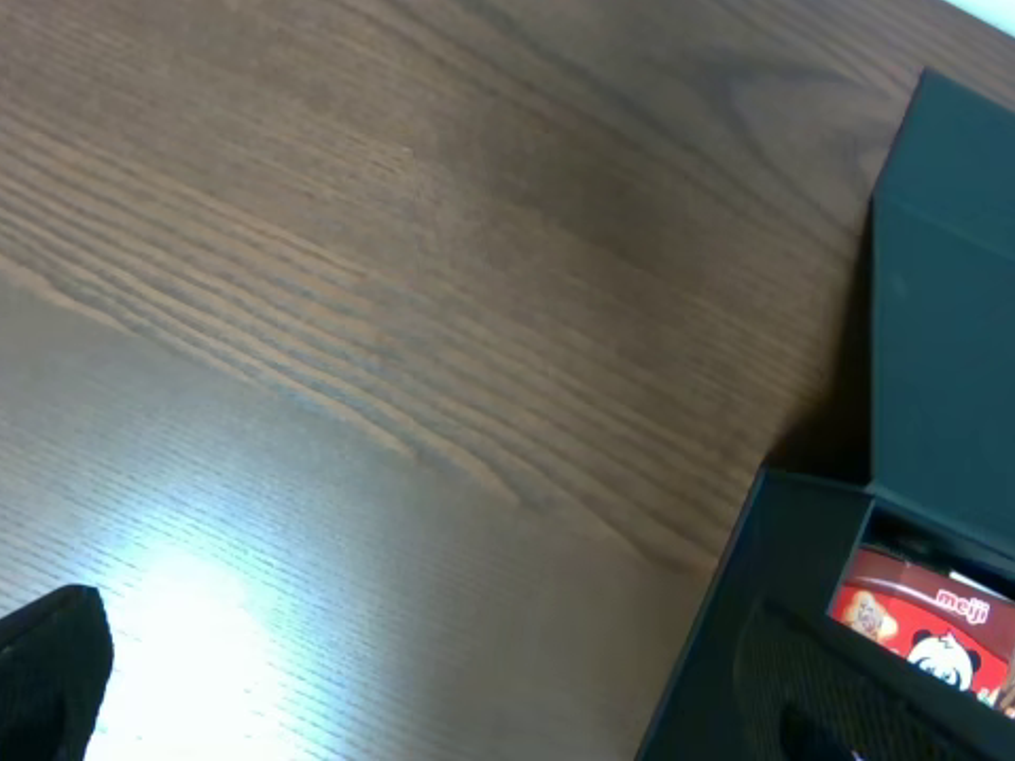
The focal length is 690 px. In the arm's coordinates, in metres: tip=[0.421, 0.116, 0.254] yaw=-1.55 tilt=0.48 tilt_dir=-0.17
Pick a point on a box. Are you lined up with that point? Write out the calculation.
Box: pixel (967, 465)
Going straight down, the gripper lands at: (364, 454)
Offset right in the image ≈ 0.274 m
Offset up in the image ≈ 0.002 m
Image right, in the arm's axes = (cos(yaw), sin(yaw)) = (cos(-1.55), sin(-1.55)) = (0.021, -1.000)
Image up, in the arm's axes = (-sin(yaw), cos(yaw)) = (1.000, 0.021)
Move = offset right · image right + offset up · image up = 0.274 · (0.021, -1.000) + 0.002 · (1.000, 0.021) = (0.008, -0.274) m
New position = tip + move = (0.421, 0.116) + (0.008, -0.274) = (0.429, -0.158) m
Distance to move = √(0.008² + (-0.274)²) = 0.274 m
Lined up (within 0.02 m)? 0.274 ≥ 0.02, so no
